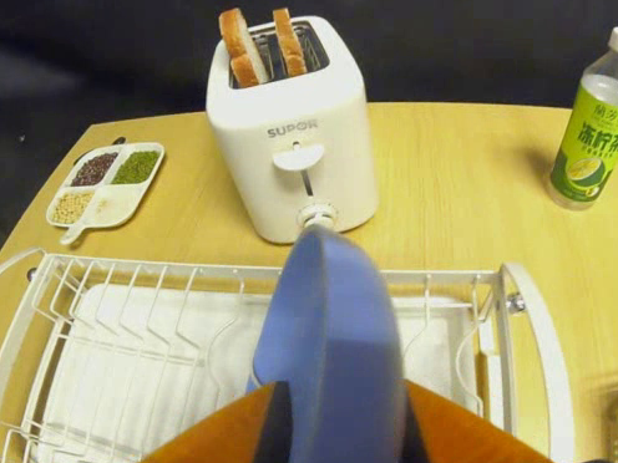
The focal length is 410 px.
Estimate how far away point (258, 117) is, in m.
0.262
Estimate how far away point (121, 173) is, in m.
0.459
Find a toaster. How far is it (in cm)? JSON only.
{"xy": [287, 122], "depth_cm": 26.4}
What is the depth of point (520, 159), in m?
0.437
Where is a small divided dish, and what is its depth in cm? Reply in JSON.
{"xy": [115, 197], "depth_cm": 42.7}
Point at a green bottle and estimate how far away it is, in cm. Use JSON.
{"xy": [608, 106], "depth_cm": 27.2}
